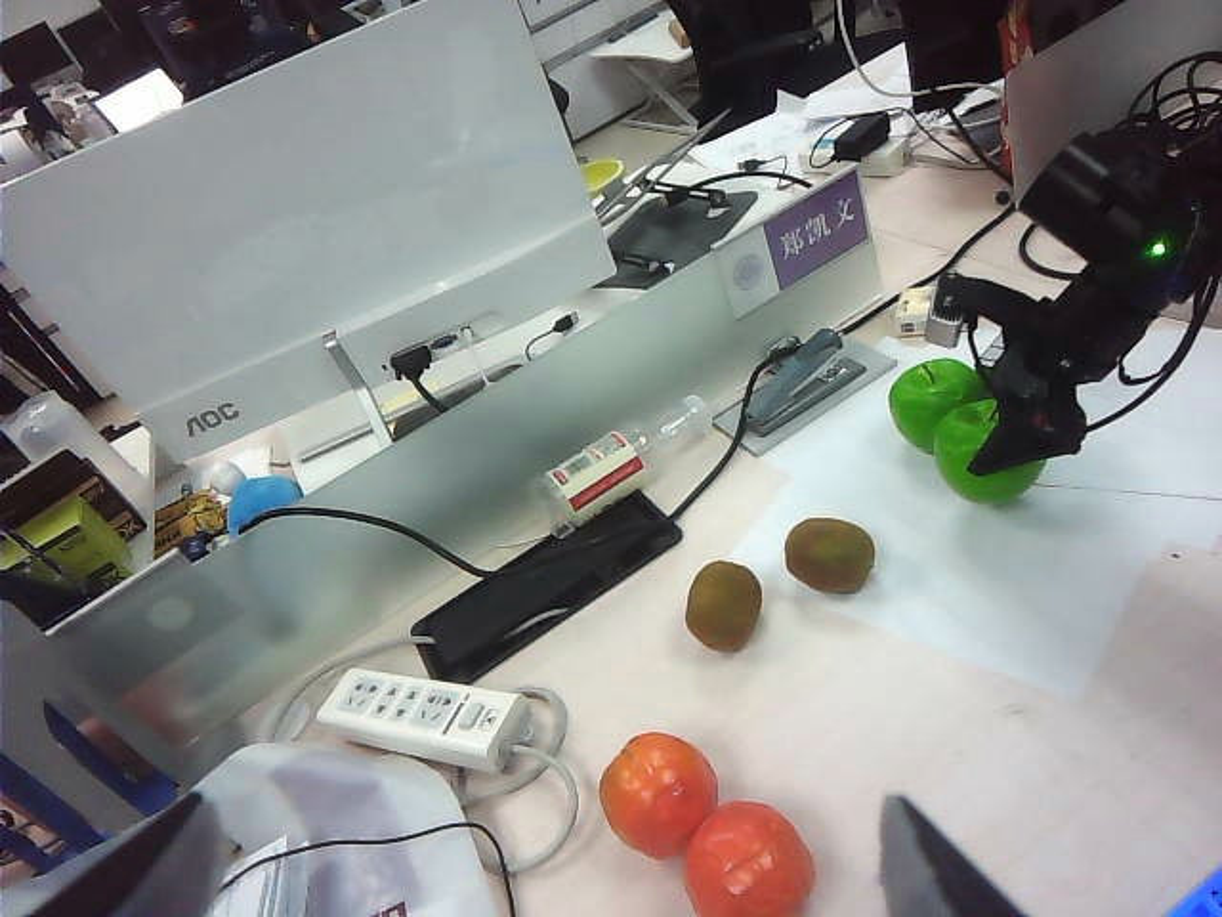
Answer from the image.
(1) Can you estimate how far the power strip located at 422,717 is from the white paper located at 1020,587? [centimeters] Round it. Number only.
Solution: 48
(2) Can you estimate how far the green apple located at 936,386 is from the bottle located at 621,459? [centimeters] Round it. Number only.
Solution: 30
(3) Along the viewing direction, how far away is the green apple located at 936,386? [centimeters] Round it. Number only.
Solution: 75
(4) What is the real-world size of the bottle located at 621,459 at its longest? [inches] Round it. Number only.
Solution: 8
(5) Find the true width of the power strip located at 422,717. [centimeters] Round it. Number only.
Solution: 6
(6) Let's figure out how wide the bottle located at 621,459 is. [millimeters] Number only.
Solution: 63
